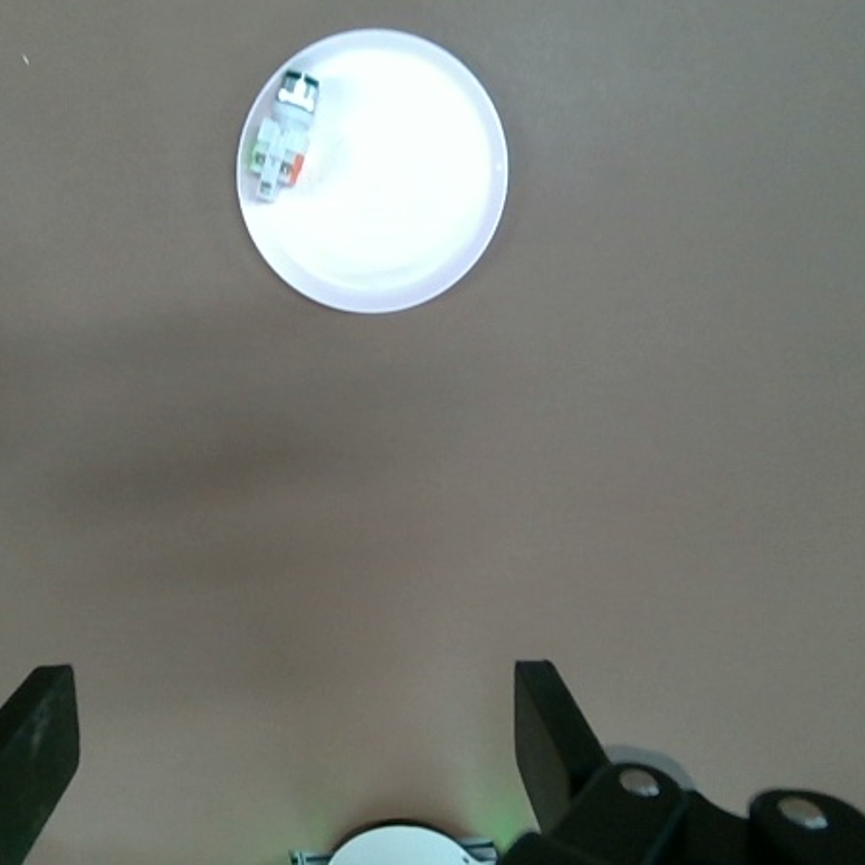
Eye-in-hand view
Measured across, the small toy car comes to 3.3 centimeters.
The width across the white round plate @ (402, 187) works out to 18.4 centimeters.
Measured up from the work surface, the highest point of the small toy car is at 3.8 centimeters.
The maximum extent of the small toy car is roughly 8.3 centimeters.
